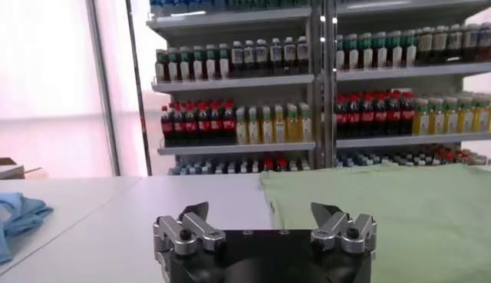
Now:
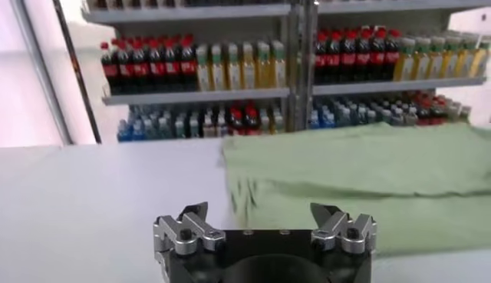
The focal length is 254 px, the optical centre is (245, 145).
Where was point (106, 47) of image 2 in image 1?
[165, 109]
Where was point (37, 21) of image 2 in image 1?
[112, 91]
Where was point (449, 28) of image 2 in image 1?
[464, 89]
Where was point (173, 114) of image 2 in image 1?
[213, 164]
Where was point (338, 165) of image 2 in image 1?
[350, 190]
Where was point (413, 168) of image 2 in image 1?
[409, 192]
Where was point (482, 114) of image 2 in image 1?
out of view
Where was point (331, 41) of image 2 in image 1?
[351, 102]
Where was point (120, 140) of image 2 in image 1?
hidden
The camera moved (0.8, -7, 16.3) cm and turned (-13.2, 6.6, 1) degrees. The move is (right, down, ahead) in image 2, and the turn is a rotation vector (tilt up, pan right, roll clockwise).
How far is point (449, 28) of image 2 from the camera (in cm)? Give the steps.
In image 1: (464, 89)
Lens distortion: small
Without the rotation = (464, 89) rotated by (13.2, -6.6, -1) degrees = (430, 28)
Disparity in x = 430 − 449 = -19 px
Pixels from centre = 430 − 245 = 185 px
Depth = (focal length × move right − pixels from centre × move ahead) ÷ disparity = (254 × 0.8 − 185 × 16.3) ÷ (-19) = (203.2 − 3015.5) ÷ (-19) = -2812.3 ÷ (-19) = 148.0 cm
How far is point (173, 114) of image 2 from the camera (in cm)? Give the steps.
In image 1: (213, 164)
Lens distortion: small
Without the rotation = (213, 164) rotated by (13.2, -6.6, -1) degrees = (182, 106)
Disparity in x = 182 − 173 = 9 px, too small to triangulate
Depth ≈ 139.9 cm
